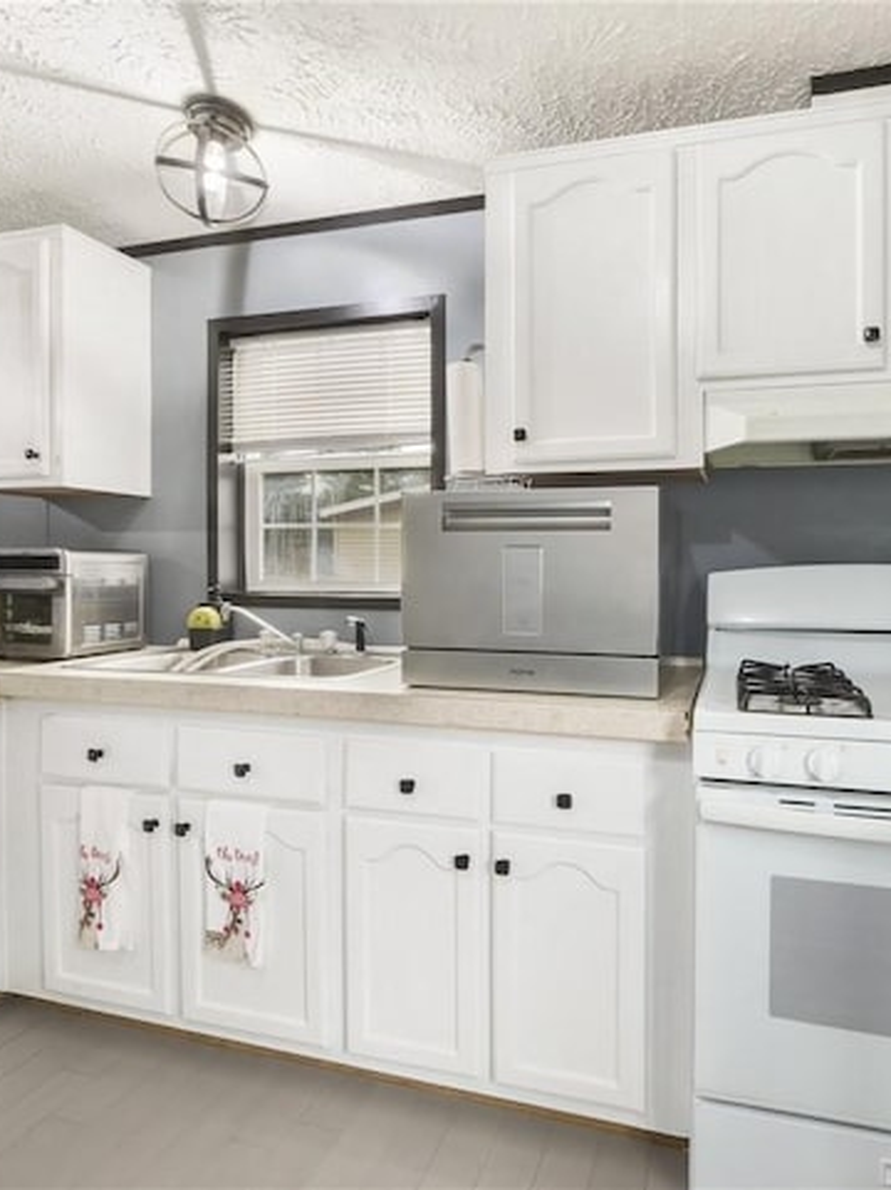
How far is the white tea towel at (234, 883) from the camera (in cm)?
185.2
